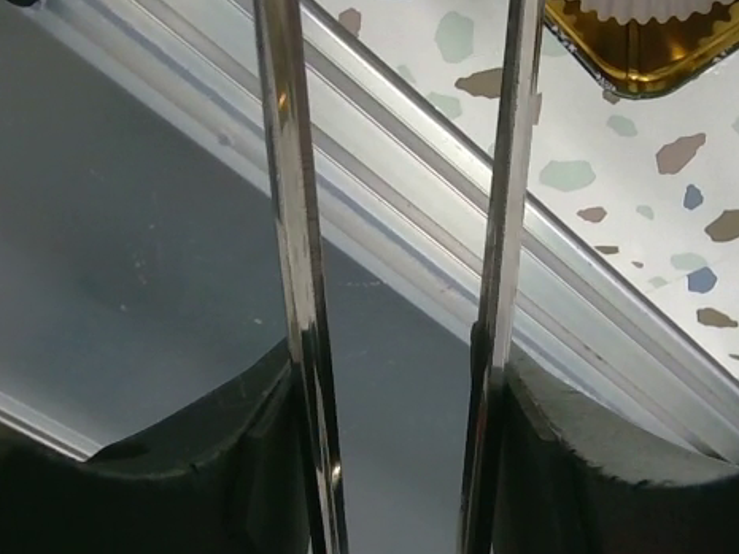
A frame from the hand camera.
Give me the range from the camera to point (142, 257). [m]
0.353 m

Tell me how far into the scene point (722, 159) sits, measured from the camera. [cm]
21.4 cm

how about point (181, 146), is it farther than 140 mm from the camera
yep

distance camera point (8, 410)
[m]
0.595 m

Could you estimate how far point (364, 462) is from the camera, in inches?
18.2 in

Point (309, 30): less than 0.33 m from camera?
yep

